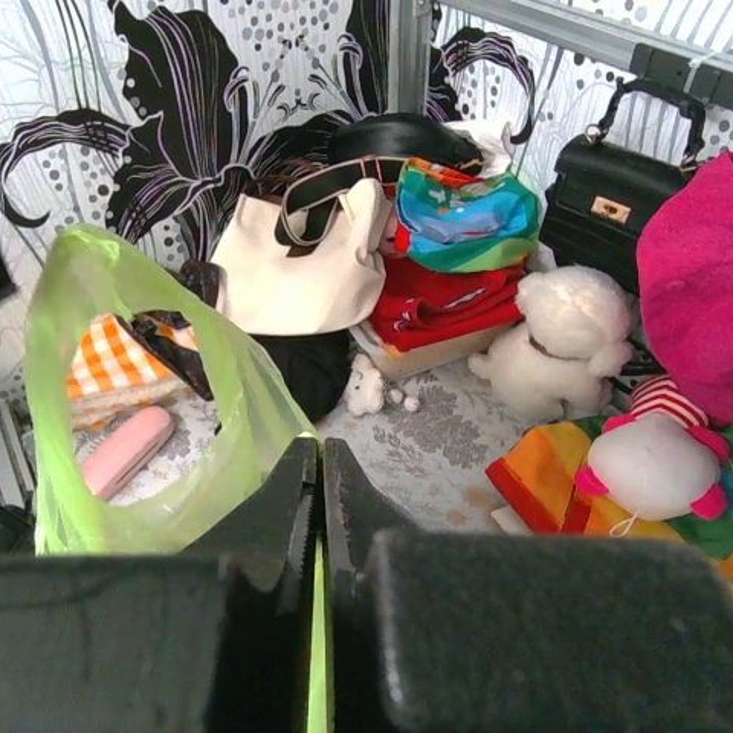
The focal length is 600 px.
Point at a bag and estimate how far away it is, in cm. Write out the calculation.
Pixel: (608, 190)
Opposite edges: (580, 262), (662, 87)
Span in the image = √((662 − 580)² + (262 − 87)²) = 193 px
True span ≈ 19.5 cm
Distance from the camera = focal length × true span / span in the image = 600 × 19.5 / 193 = 60.6 cm
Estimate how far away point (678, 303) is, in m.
0.52
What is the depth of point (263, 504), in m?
0.10
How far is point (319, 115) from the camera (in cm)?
90.5
